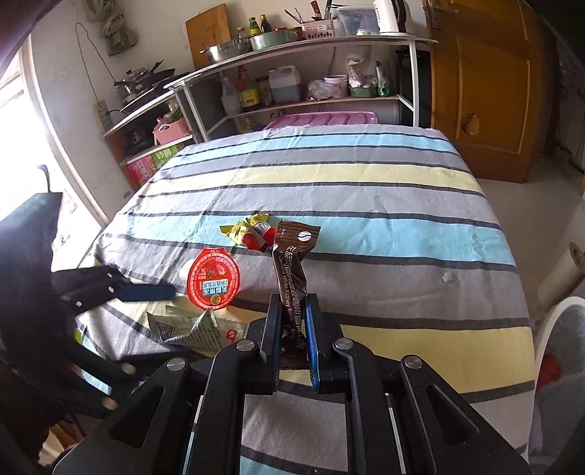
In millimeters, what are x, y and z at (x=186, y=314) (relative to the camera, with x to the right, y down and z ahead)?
(-82, 54, 159)

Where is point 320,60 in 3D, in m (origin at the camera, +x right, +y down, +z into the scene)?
(0.164, -1.033, 0.928)

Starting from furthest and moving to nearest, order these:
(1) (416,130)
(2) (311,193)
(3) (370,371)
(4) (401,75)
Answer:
(4) (401,75)
(1) (416,130)
(2) (311,193)
(3) (370,371)

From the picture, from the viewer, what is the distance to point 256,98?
3.418 ft

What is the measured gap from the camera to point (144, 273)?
0.702ft

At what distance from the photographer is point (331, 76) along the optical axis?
0.96 metres

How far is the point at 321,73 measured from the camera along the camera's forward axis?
0.98 m

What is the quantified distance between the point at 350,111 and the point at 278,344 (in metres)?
1.18

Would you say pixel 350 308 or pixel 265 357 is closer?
pixel 265 357

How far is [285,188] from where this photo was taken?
257 mm

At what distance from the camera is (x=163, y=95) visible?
764 mm

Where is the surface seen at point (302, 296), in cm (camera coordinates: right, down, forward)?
(0.6, 2.6, 11.4)

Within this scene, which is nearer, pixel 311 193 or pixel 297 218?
pixel 297 218

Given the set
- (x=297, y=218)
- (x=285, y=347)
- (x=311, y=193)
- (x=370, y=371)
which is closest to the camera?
(x=370, y=371)

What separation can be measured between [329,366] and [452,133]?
4.023ft

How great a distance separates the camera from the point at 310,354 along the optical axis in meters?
0.08

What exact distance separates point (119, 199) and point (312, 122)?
1290 mm

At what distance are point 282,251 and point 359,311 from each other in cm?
6.8

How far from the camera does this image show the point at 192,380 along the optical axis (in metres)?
0.06

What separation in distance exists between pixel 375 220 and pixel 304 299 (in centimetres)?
11.7

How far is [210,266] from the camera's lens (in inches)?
5.96

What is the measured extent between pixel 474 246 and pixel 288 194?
0.648ft

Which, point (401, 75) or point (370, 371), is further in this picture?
point (401, 75)
